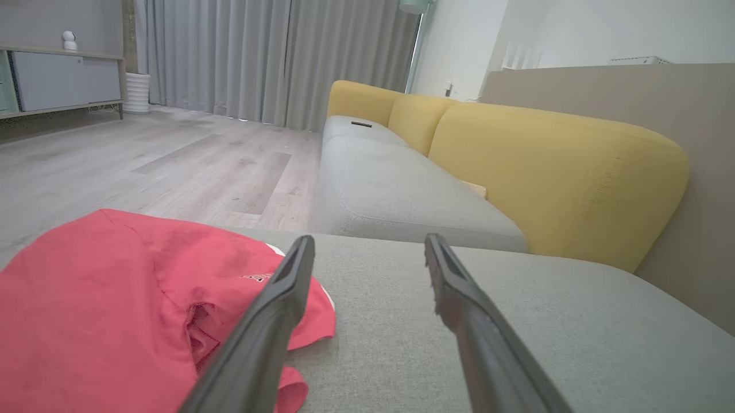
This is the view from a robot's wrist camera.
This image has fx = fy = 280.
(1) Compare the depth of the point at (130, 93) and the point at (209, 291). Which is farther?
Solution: The point at (130, 93).
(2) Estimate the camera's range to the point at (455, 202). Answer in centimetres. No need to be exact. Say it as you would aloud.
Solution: Eighty-two centimetres.
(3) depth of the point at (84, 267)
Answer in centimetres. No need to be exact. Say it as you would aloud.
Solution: Twenty centimetres.
